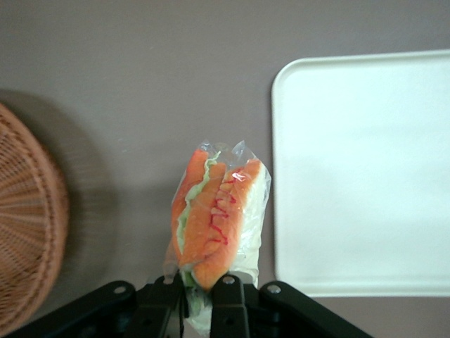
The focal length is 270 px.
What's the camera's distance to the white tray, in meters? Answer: 0.300 m.
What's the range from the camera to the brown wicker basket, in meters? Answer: 0.318 m.
